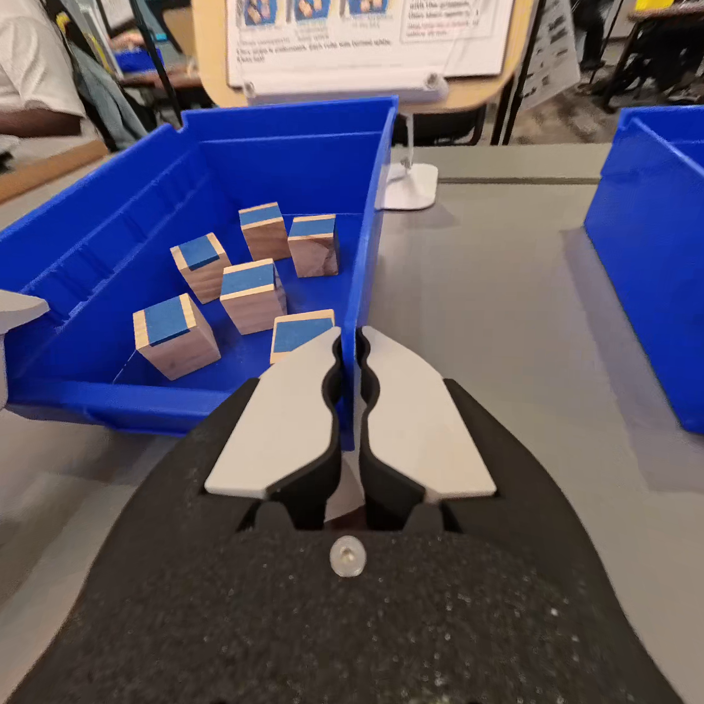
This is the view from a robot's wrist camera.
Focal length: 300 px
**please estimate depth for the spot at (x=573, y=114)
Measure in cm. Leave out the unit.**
305.6

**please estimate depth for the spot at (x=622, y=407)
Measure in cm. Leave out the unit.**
19.0

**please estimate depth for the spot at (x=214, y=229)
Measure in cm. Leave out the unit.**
32.2

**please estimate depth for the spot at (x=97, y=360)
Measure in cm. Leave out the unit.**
20.9

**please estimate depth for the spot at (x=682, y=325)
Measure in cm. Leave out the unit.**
17.3

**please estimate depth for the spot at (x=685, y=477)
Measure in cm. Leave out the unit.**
16.1

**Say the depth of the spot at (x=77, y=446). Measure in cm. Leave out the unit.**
20.1

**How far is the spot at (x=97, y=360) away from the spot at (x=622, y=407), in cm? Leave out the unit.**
35.6

